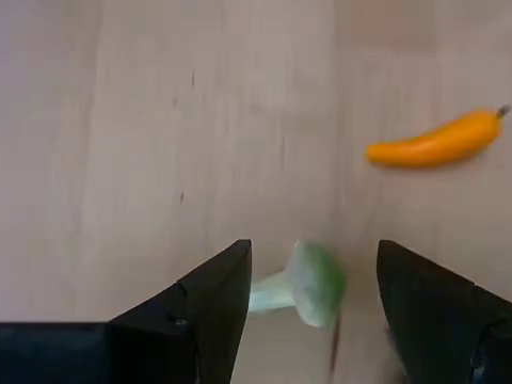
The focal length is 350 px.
Input: Horizontal and vertical move so the jaws point at the small pale-green stemmed vegetable? Give it in cm. Number only. Positive means right and down.
Output: (-0.3, 0.9)
